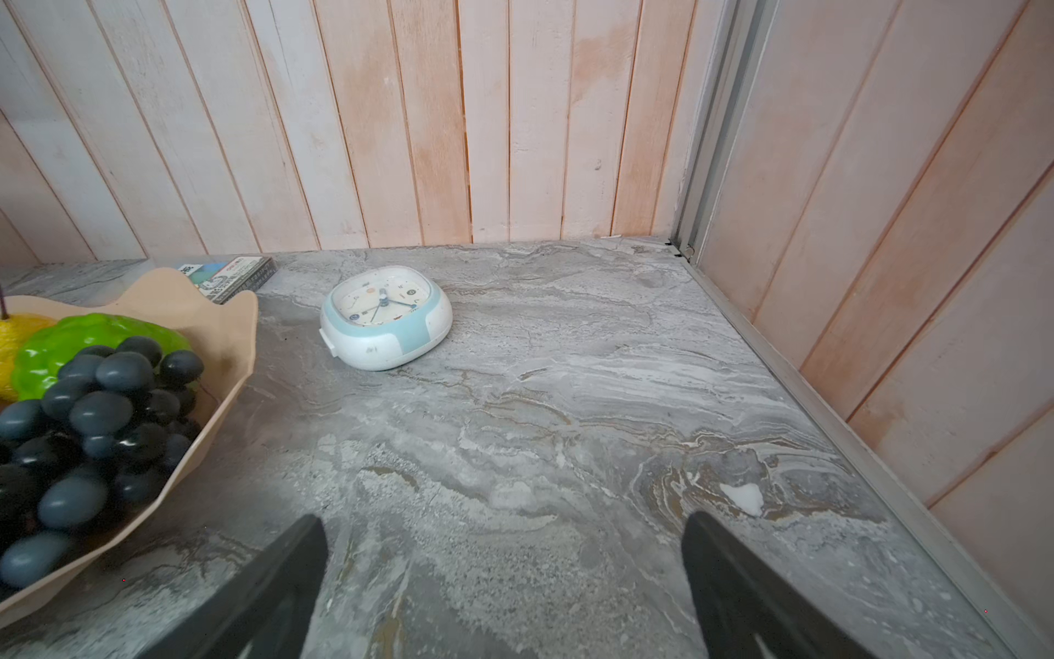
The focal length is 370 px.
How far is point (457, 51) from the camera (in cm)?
38.5
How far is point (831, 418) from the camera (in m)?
0.302
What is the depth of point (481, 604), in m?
0.171
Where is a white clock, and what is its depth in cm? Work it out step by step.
Pixel: (386, 319)
Opposite edges: (325, 342), (444, 293)
Span in the image = √((444 - 325)² + (342 - 293)²) = 129 px
Actual span ≈ 9.7 cm
Distance = focal length · actual span / span in the image = 370 · 9.7 / 129 = 27.8 cm
